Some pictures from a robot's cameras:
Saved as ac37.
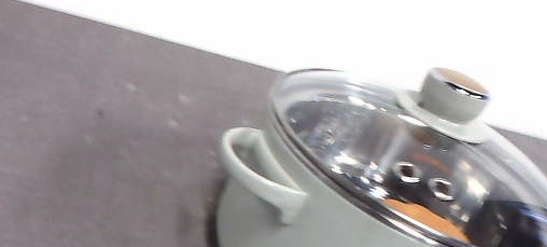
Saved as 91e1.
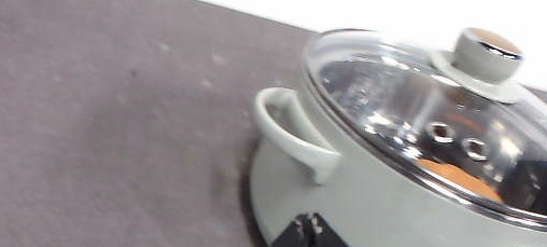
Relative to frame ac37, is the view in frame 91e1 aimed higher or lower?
lower
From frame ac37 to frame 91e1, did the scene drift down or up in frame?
up
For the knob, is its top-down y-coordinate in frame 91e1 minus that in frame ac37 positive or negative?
negative
